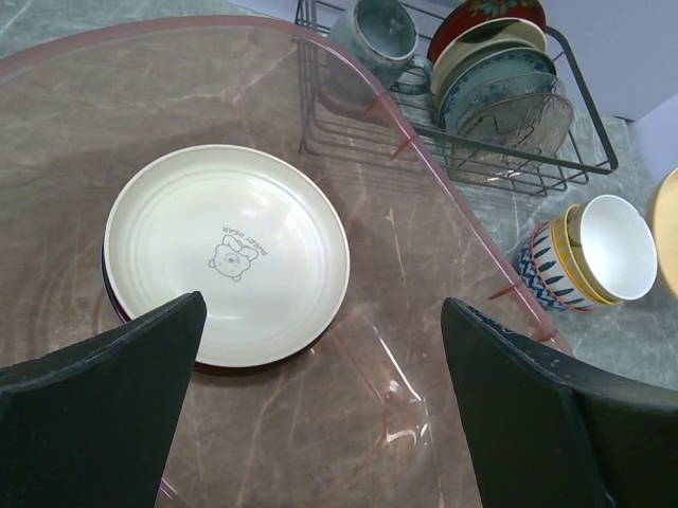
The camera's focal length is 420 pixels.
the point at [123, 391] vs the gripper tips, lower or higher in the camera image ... Lower.
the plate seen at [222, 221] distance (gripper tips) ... 24 centimetres.
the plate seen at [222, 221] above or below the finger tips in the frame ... Above.
